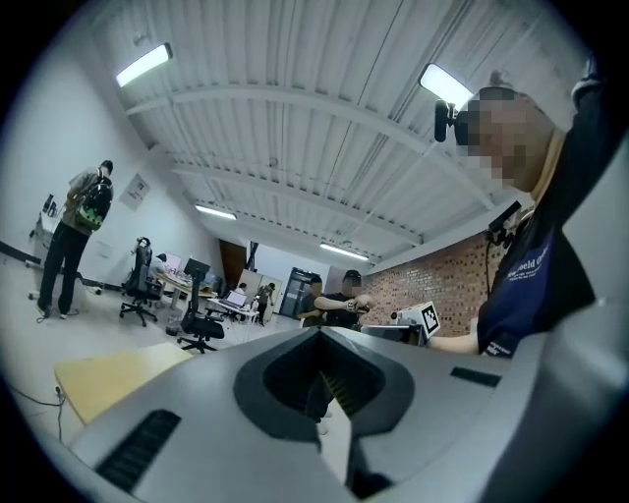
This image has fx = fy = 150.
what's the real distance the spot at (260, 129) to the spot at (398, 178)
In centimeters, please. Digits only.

188.5

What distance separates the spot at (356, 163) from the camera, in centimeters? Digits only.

171.0

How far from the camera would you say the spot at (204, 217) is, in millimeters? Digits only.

3879

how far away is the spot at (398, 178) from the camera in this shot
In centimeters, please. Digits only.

171.2

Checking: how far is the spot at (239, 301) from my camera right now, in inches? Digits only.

95.4

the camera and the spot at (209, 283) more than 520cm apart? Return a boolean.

False

